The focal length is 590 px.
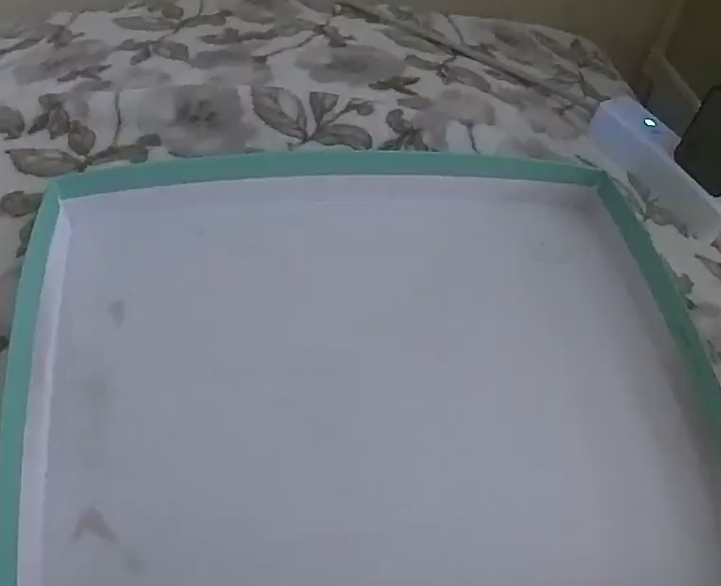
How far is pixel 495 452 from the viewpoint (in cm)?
22.1

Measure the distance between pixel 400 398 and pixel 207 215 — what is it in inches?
5.13

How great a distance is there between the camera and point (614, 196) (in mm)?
304

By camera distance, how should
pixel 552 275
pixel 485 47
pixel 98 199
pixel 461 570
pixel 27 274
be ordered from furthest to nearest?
pixel 485 47, pixel 552 275, pixel 98 199, pixel 27 274, pixel 461 570

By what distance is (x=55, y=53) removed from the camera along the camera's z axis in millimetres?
388

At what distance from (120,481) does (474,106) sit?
0.32 m

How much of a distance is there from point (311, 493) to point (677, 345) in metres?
0.19

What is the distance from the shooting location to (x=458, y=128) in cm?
35.4

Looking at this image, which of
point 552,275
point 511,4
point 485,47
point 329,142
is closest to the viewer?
point 552,275

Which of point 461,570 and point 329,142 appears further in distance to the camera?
point 329,142

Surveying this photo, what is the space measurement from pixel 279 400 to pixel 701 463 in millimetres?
196

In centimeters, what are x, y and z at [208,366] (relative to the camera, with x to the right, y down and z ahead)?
(-6.1, 2.9, 22.7)

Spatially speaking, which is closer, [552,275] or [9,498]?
[9,498]

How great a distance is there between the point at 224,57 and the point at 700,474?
15.15 inches

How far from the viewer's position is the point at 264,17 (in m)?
0.44

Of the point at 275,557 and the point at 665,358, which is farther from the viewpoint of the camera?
the point at 665,358

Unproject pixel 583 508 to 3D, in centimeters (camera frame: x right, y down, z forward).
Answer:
(9.3, 8.1, 21.2)

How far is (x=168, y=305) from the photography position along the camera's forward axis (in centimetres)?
24.3

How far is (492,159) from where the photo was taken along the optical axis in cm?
29.7

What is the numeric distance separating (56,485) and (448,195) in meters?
0.23

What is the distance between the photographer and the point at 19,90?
0.35 m

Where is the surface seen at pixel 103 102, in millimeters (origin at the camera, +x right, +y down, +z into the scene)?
(-151, -125, 325)

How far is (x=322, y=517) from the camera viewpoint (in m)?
0.20
